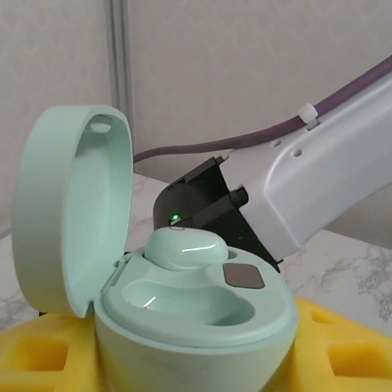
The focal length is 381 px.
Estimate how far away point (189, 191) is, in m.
0.236
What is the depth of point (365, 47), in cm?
61.0
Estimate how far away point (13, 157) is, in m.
0.672
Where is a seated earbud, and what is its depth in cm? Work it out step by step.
Pixel: (187, 249)
Edges: (146, 246), (228, 254)
Apparent span = √((228 - 146)² + (254 - 246)²) = 82 px
True span ≈ 2.1 cm
Depth = focal length × true span / apparent span = 381 × 2.1 / 82 = 9.8 cm
